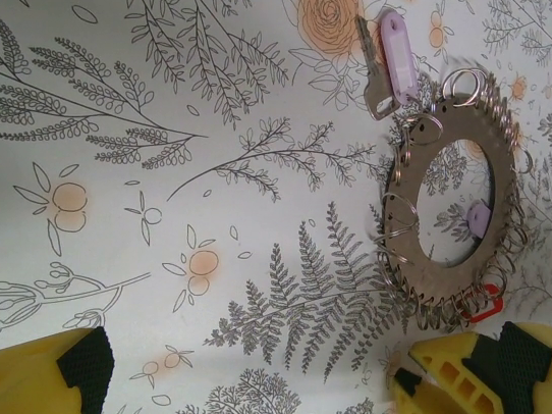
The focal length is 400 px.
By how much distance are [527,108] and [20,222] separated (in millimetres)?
331

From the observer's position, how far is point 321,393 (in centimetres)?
22.3

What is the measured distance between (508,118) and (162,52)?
25.2 cm

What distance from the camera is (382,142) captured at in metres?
0.216

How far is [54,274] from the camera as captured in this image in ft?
0.466

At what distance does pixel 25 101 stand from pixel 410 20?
0.188 metres

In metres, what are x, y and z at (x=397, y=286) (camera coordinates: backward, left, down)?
(-0.243, -0.076, 0.049)

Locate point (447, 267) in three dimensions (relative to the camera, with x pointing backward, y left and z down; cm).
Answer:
(-26.9, -11.9, 4.2)

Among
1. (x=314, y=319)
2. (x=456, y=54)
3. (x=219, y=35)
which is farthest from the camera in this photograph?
(x=456, y=54)

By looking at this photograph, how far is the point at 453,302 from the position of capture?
27.8 cm

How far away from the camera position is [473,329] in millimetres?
305

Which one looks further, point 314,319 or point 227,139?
point 314,319

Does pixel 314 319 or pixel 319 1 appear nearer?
pixel 319 1

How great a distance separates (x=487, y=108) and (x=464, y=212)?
2.89 inches

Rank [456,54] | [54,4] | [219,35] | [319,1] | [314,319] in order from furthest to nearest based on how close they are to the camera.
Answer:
[456,54] > [314,319] > [319,1] > [219,35] > [54,4]

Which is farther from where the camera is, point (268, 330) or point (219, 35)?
point (268, 330)

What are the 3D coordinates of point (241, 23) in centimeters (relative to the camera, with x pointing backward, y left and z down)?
(-16.2, 1.4, -7.5)

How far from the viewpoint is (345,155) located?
203mm

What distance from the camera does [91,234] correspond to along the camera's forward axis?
0.479ft

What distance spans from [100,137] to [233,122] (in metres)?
0.052

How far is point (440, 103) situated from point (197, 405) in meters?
0.210

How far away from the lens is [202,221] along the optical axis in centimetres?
16.8

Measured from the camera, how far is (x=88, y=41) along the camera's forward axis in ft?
0.442
